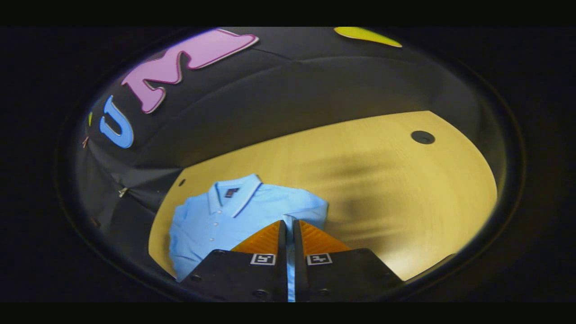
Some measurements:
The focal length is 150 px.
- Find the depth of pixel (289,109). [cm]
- 34.5 cm
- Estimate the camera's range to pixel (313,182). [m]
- 0.276 m
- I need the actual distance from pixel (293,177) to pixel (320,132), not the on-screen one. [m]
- 0.176 m
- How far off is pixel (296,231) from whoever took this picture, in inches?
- 4.6 in
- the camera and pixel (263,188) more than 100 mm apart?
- Yes
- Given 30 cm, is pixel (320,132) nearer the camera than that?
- No
